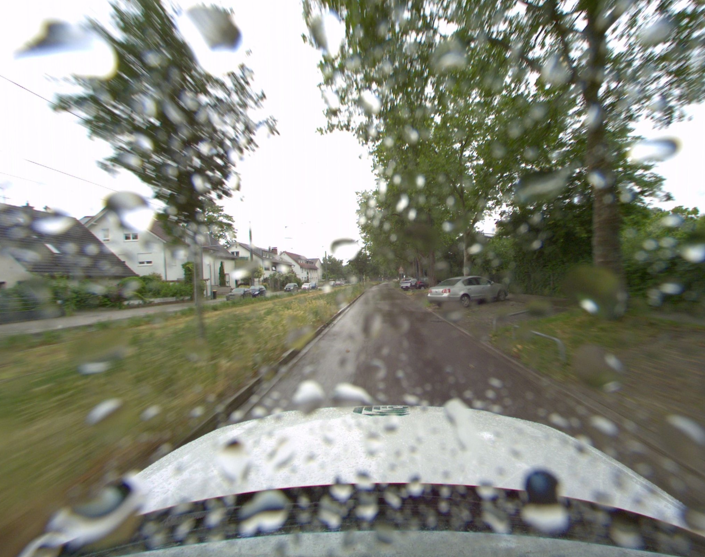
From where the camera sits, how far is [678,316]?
8099 mm

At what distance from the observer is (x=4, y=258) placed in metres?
27.1

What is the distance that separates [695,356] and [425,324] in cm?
705

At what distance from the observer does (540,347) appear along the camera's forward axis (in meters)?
6.19

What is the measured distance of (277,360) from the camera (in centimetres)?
616

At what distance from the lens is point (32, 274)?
23808 mm

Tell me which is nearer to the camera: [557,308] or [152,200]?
[152,200]

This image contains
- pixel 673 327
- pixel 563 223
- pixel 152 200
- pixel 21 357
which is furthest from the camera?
pixel 563 223

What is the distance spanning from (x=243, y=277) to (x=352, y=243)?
2280cm

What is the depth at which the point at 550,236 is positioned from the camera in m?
17.1

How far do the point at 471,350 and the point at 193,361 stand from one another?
5332 millimetres

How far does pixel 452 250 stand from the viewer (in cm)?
3702

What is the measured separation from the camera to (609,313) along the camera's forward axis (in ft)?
24.1

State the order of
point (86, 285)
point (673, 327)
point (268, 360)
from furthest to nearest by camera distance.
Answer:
point (86, 285), point (673, 327), point (268, 360)

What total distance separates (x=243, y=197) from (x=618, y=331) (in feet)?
26.0

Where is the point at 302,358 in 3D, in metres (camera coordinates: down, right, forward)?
(1.59, -0.98, 6.90)

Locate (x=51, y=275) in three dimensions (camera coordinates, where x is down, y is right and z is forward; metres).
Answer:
(-0.19, -22.31, 26.98)

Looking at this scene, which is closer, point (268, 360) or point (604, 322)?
point (268, 360)

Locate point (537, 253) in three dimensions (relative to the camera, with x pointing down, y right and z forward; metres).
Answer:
(-1.36, 10.17, 17.75)

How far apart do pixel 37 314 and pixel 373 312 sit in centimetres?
2062

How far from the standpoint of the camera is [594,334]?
21.6ft

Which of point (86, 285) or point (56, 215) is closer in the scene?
point (86, 285)

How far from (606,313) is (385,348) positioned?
5.19 meters
